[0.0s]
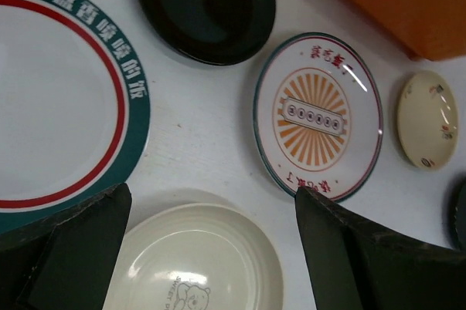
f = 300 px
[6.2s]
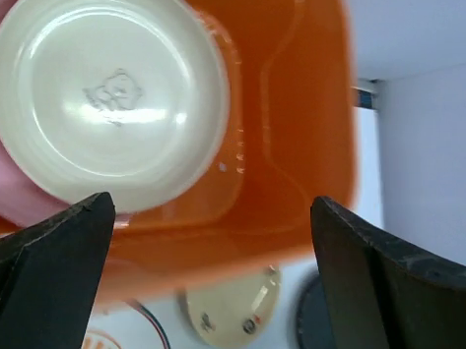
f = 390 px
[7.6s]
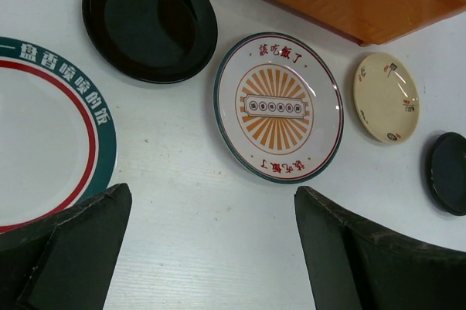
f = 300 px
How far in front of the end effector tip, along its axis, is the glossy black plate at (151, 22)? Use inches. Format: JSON {"result_in": 10.1}
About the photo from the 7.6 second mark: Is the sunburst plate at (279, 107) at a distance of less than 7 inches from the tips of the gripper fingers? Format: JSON {"result": false}
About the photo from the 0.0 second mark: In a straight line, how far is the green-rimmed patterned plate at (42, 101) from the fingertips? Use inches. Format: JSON {"result_in": 6.9}
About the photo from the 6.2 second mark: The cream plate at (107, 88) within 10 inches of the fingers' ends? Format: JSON {"result": true}
